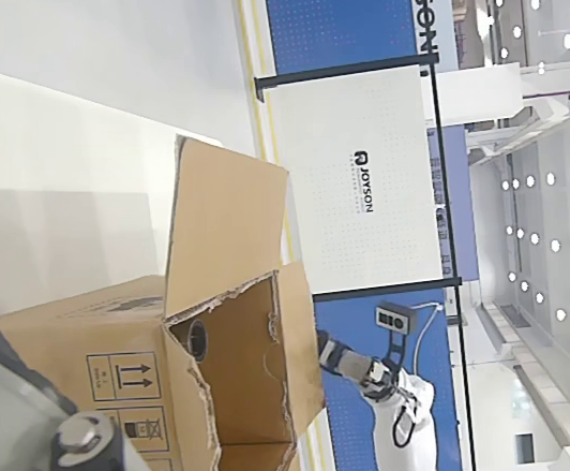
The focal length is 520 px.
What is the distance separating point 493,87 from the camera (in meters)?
5.143

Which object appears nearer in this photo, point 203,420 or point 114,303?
point 203,420

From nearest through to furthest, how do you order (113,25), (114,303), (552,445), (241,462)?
(114,303) → (241,462) → (113,25) → (552,445)

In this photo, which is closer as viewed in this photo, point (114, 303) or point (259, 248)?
point (114, 303)

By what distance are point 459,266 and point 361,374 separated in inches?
103.38

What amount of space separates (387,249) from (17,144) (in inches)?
114.36

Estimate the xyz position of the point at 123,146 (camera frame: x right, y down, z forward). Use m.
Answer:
(-0.186, -0.103, 0.657)

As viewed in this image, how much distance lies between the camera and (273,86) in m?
3.365

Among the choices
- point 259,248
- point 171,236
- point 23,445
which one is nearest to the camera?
point 23,445

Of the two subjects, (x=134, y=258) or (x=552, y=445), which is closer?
(x=134, y=258)

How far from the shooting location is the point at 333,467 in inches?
141.17

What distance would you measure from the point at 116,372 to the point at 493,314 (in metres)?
7.463

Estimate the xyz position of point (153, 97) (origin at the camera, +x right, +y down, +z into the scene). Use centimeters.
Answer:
(-48.7, -51.8, 211.6)

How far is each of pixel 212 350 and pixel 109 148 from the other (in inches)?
10.39

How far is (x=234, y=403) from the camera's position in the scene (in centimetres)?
66.5

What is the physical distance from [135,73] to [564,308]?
21.821 ft

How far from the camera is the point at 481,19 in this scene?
21.648 feet

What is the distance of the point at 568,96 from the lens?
550.4 cm

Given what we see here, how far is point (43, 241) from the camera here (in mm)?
505

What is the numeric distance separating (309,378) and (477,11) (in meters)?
7.105

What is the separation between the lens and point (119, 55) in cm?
191.7

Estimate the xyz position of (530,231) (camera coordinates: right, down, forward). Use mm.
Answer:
(3449, -91, 6832)

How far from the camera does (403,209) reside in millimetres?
3197
